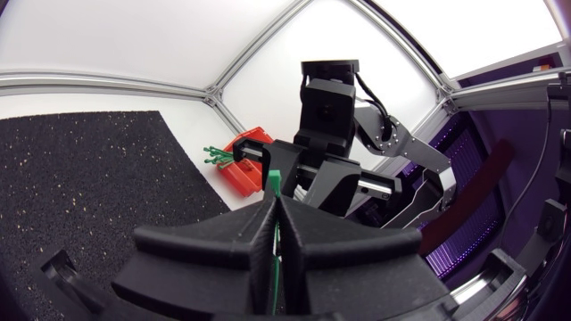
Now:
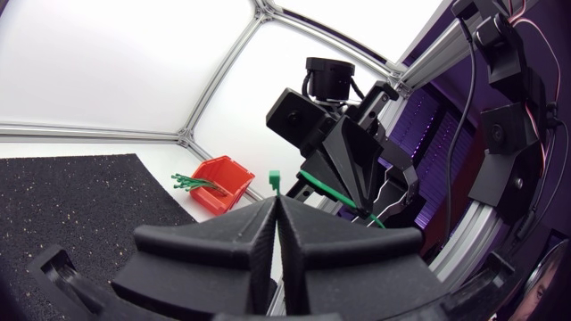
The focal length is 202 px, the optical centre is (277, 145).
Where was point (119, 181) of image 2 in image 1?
[139, 147]
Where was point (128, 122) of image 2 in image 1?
[154, 72]
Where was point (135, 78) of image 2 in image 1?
[172, 22]
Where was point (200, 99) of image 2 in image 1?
[237, 58]
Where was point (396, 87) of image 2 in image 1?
[444, 102]
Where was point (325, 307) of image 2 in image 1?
on the gripper
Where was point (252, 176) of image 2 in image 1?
hidden
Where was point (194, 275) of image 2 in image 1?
on the gripper
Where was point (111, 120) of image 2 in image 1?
[134, 68]
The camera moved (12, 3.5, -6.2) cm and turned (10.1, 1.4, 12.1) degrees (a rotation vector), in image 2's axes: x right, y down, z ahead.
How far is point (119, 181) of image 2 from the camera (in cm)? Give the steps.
Match in image 1: (139, 147)
Lens distortion: too large to triangulate
Depth by eye ≈ 40.5 cm
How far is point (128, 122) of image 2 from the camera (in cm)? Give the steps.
Match in image 1: (154, 72)
Lens distortion: too large to triangulate
Depth by eye ≈ 60.2 cm
